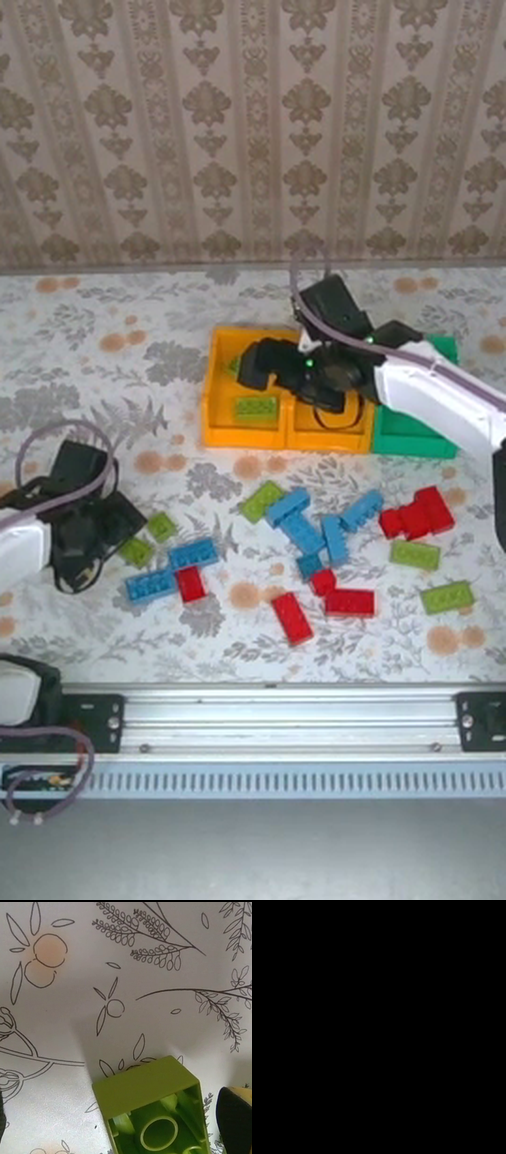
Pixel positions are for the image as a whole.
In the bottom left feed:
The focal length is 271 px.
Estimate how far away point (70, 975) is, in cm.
8.8
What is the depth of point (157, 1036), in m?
0.102
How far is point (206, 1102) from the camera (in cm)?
11.6
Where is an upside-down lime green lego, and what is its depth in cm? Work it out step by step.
Location: (155, 1113)
Opposite edges: (109, 1138), (203, 1107)
Size in pixels = sqrt((203 - 109)^2 + (1138 - 1107)^2) = 99 px
Actual size ≈ 3.1 cm
Distance from the camera = focal length * actual size / size in pixels = 271 * 3.1 / 99 = 8.5 cm
